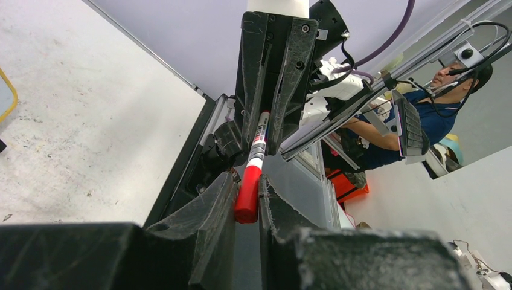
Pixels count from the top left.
the marker distance (gripper tips):
2.8cm
